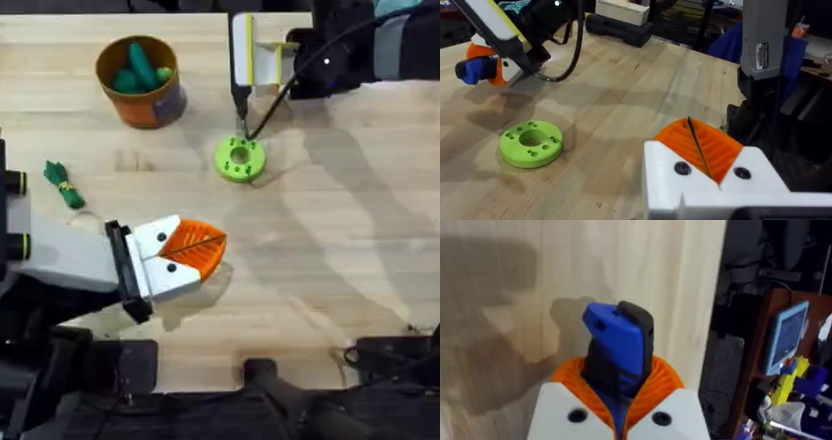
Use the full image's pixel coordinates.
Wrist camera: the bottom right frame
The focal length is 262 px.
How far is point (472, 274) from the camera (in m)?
0.146
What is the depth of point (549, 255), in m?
0.174
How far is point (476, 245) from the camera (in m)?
0.143
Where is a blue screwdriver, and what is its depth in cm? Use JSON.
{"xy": [618, 353], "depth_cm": 15.8}
